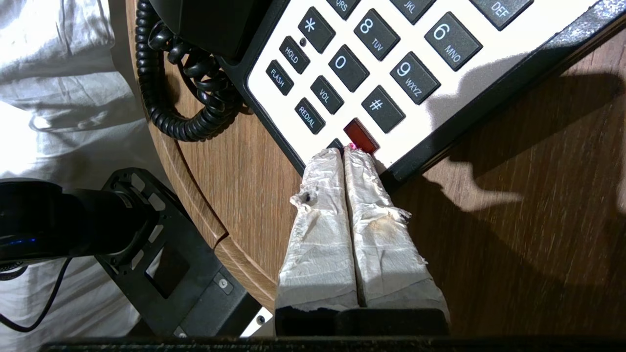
Q: Going by the picture, should the small black key located at (x=455, y=44) be shifted right or left to make it less off-centre?
A: left
Q: If something struck the small black key located at (x=455, y=44) on its left as seen in the photo, would the small black key located at (x=455, y=44) move toward the middle or the edge of the frame?
A: the edge
